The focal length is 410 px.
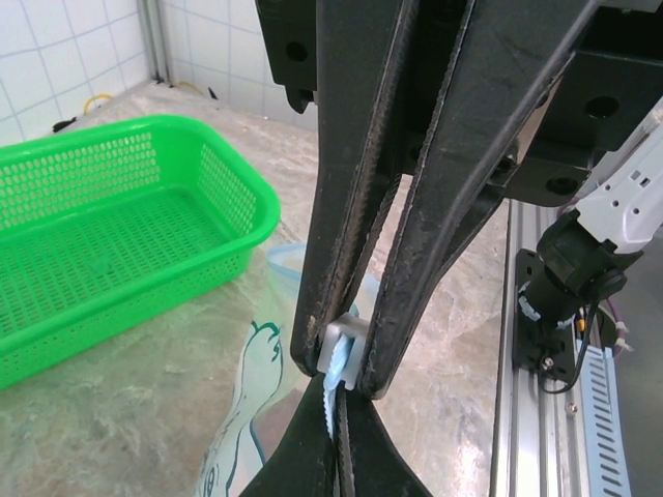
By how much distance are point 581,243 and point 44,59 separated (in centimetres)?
77.7

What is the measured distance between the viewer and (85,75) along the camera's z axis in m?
0.690

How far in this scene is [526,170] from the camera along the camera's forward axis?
4.52 inches

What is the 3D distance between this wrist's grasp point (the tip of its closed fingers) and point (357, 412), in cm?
2.5

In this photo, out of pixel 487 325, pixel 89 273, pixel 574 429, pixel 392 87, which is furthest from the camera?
pixel 487 325

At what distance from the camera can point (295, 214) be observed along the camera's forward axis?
0.585 meters

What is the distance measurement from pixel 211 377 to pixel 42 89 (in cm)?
54.9

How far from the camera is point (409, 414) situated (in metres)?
0.407

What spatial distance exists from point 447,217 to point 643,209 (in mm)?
407

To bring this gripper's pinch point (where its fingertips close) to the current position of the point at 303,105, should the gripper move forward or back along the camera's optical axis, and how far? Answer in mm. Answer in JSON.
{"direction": "forward", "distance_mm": 45}

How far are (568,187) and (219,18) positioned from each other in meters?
0.798

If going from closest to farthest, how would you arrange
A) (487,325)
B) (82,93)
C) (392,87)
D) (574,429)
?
(392,87)
(574,429)
(487,325)
(82,93)

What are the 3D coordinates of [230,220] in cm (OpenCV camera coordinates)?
(-13.0, -4.0, 53.0)

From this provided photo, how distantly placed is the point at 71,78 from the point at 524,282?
0.777m

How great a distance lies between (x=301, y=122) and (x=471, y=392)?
60.1 centimetres

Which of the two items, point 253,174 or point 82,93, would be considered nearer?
point 253,174

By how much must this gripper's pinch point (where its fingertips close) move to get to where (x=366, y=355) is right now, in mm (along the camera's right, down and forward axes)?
(5, -15, -26)

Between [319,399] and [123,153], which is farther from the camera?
[123,153]

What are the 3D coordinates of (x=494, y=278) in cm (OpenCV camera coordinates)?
(22.5, 3.8, 55.5)

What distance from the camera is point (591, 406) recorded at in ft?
1.446

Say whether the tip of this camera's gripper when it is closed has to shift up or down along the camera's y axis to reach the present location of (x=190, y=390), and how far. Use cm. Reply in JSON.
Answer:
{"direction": "down", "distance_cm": 10.4}

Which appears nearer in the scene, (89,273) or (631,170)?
(631,170)

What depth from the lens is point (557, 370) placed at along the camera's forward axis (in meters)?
0.461

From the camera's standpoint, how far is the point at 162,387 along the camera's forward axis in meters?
0.391

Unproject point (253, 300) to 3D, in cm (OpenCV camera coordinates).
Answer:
(-9.0, 5.9, 47.5)

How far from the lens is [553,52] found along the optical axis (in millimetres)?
64

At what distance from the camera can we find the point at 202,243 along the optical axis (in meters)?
0.519
